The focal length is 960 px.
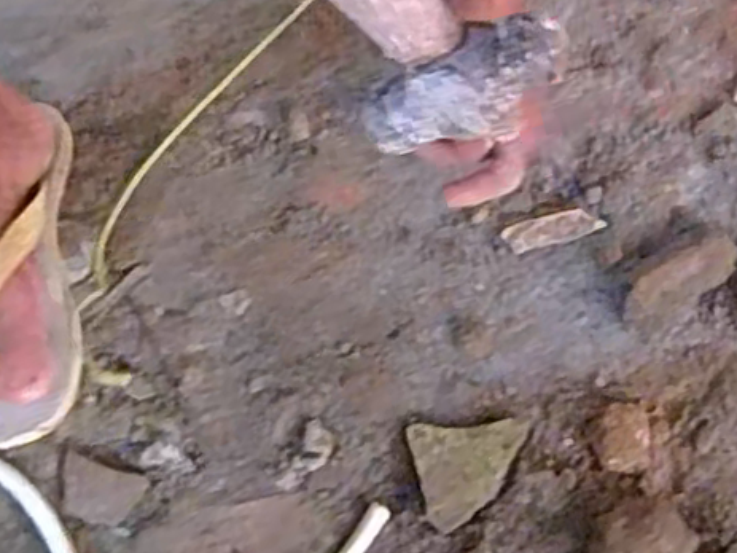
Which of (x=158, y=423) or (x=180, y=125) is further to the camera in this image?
(x=180, y=125)

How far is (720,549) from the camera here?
0.512 m

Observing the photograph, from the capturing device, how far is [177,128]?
26.08 inches

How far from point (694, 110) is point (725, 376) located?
192 millimetres

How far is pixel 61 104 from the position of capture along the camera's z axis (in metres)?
0.696

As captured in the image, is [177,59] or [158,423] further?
[177,59]

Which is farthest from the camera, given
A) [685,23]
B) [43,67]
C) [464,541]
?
[43,67]

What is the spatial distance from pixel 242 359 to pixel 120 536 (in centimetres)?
11.7

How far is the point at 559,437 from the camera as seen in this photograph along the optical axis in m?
0.549

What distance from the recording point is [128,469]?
563mm

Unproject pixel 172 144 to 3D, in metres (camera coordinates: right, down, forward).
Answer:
(-0.126, -0.086, 0.654)

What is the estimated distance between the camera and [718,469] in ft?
1.730

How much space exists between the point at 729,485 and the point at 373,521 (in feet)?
0.663

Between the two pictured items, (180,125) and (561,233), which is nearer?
(561,233)

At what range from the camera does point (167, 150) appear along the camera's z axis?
0.652 metres

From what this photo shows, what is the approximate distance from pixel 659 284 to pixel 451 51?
292mm

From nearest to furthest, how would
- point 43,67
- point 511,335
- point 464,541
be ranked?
point 464,541
point 511,335
point 43,67

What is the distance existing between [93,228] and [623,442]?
35.8cm

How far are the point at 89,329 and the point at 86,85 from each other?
0.199 meters

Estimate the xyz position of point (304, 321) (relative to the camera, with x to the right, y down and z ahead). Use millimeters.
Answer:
(-37, 27, 594)

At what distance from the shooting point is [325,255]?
61.7 centimetres

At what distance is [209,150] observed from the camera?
65.6 centimetres

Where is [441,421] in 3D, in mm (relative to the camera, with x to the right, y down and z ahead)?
(44, 85, 562)
